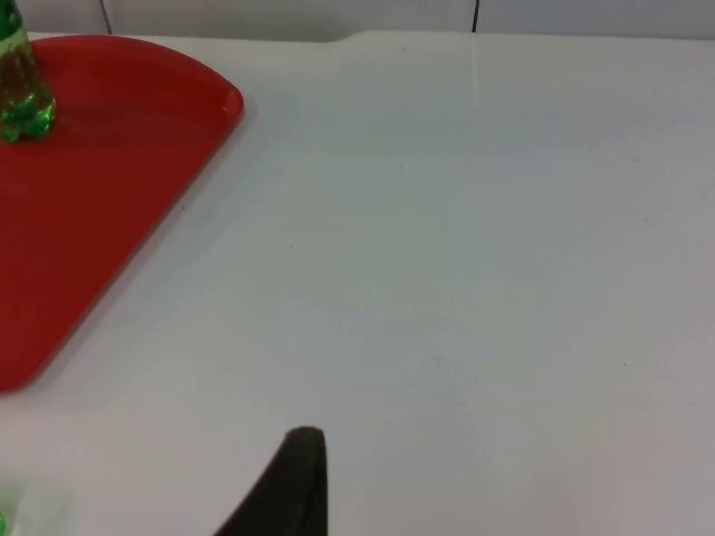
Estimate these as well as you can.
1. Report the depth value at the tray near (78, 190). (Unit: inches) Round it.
Approximately 22 in
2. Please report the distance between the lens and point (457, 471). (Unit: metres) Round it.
Approximately 0.41 m
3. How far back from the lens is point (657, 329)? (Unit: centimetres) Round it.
Approximately 47 cm
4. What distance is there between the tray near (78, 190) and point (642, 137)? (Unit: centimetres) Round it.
Approximately 49 cm
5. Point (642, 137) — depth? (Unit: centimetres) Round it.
Approximately 61 cm
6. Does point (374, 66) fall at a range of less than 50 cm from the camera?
No
